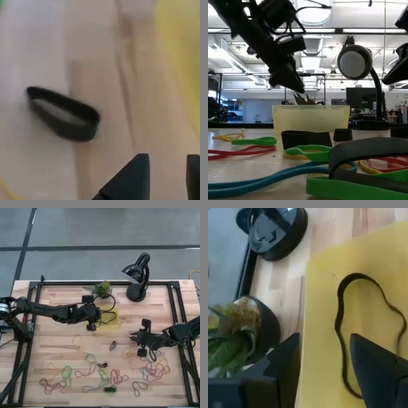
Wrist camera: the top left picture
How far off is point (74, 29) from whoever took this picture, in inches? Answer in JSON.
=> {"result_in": 11.4}
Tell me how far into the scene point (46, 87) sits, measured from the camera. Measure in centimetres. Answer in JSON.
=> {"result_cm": 24.8}
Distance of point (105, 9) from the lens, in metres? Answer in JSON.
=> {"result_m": 0.313}
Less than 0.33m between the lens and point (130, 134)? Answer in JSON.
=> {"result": true}
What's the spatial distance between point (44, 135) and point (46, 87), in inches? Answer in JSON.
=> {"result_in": 1.7}
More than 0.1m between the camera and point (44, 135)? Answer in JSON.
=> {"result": true}
